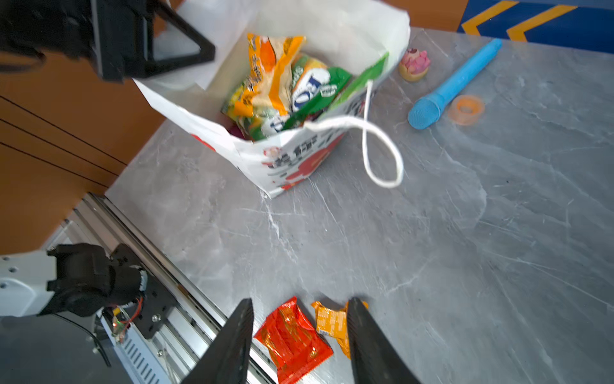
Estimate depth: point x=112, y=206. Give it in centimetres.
Approximately 52.8 centimetres
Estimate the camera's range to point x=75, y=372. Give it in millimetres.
Approximately 383 millimetres
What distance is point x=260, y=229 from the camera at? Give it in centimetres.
Approximately 40.8 centimetres
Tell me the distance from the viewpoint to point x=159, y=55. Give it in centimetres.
Approximately 20.1 centimetres
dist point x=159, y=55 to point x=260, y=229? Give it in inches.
Approximately 11.3 inches
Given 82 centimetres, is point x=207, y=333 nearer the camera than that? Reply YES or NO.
YES
